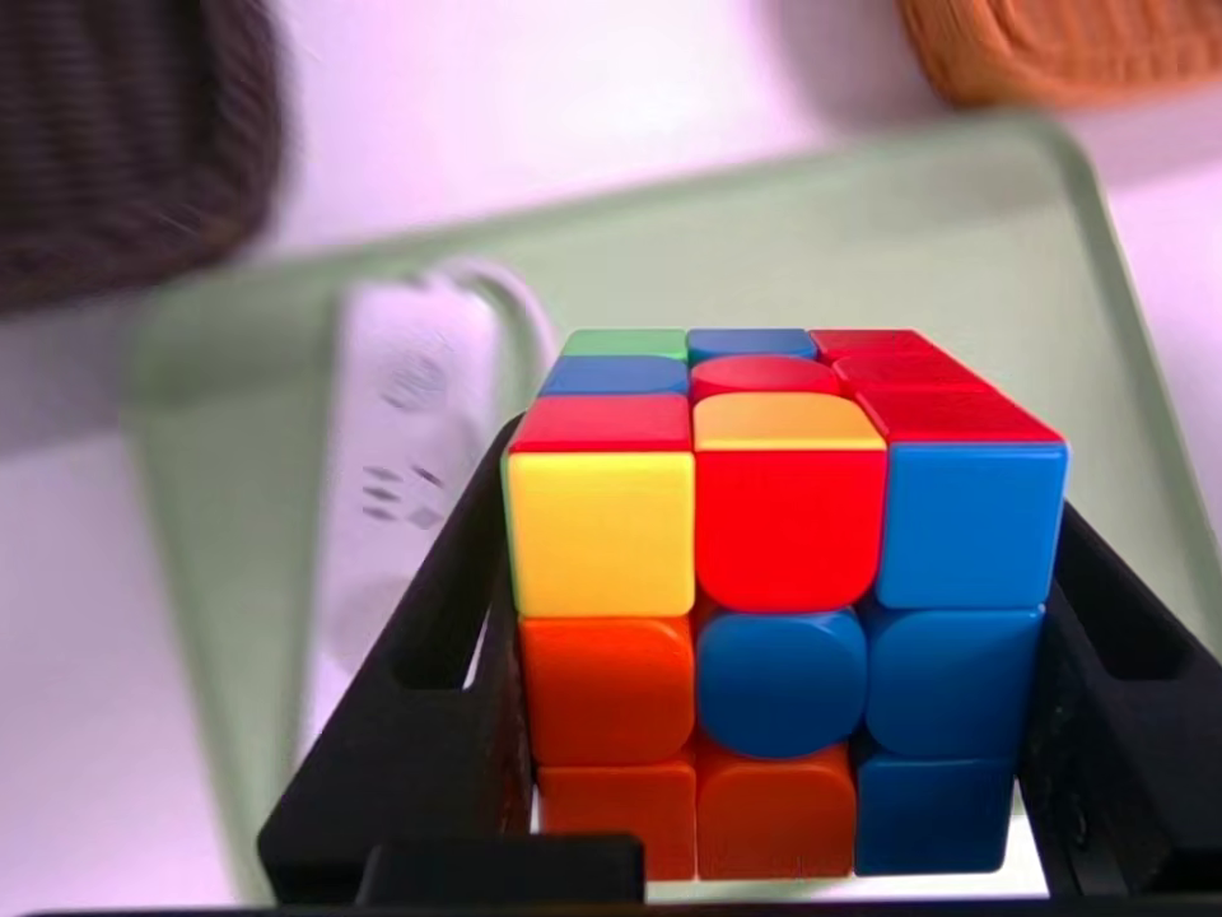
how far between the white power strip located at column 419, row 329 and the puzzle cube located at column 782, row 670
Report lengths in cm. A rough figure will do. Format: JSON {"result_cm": 22}
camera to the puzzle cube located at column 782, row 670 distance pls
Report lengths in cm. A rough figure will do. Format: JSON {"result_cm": 9}
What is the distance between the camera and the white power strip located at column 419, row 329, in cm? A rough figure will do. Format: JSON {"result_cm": 28}
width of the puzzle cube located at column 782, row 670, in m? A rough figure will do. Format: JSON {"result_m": 0.02}
